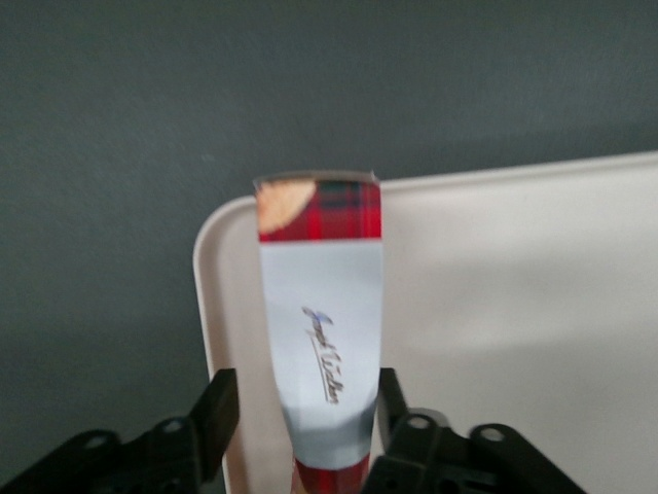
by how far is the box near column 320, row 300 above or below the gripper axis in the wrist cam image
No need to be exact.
4 centimeters up.

